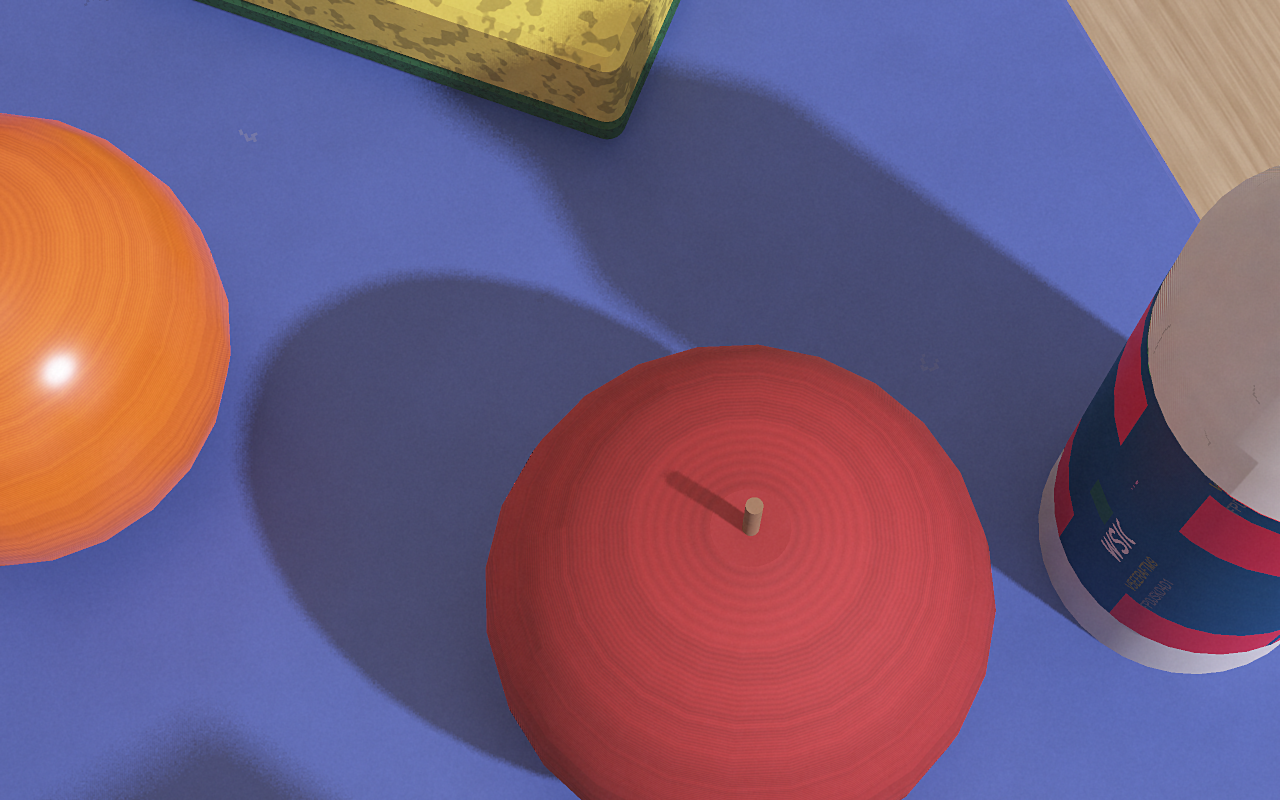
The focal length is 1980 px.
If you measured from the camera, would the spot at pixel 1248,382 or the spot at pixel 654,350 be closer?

The spot at pixel 1248,382

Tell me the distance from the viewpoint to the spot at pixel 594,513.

29.2 centimeters

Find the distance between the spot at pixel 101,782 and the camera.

34.7 centimeters

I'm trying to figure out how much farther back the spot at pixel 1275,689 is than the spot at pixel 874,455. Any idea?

5.8 centimeters

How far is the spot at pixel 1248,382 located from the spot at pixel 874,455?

5.8 centimeters

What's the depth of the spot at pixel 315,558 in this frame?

36.2 centimeters

